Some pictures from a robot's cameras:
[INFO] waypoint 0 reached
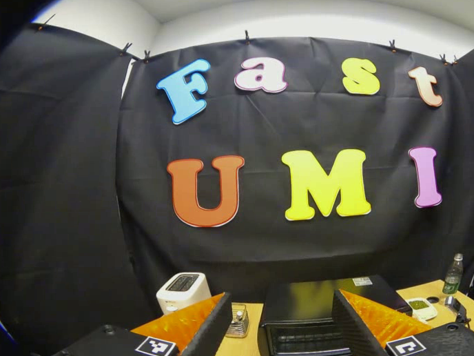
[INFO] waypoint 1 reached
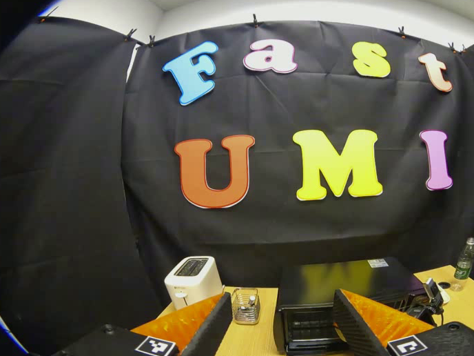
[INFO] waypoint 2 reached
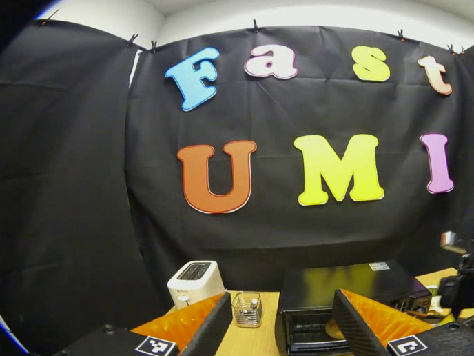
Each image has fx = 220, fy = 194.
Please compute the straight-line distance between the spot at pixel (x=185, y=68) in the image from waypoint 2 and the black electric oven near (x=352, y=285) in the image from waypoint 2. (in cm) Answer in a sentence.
I'd say 110.6 cm.
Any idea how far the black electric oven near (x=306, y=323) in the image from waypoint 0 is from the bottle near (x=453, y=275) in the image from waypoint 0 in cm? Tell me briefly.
About 51.7 cm, straight-line.
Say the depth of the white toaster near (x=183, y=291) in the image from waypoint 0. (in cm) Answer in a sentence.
It's roughly 54.4 cm from the lens.
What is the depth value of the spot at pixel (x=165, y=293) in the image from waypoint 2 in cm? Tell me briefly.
84.3 cm.
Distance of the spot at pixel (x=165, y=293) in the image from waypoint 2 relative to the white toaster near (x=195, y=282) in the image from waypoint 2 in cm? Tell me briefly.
Roughly 47.2 cm in a straight line.
